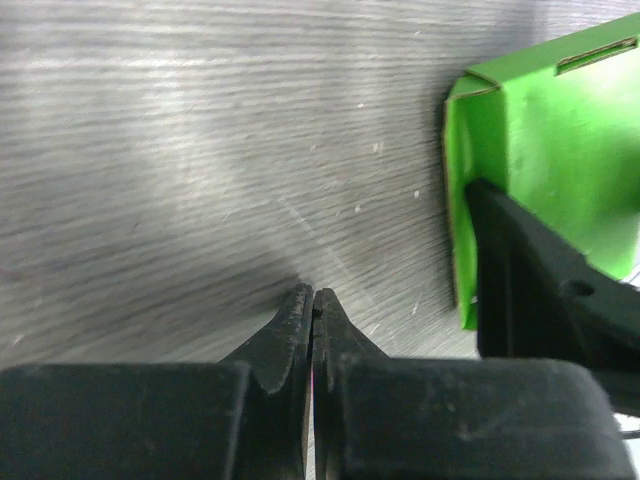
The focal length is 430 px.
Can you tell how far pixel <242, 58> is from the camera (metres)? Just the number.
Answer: 0.111
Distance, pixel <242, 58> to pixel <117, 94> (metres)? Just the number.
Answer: 0.033
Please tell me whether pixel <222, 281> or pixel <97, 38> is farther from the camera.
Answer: pixel <222, 281>
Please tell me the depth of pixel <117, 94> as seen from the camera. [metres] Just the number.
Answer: 0.094
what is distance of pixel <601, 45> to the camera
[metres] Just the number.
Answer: 0.157
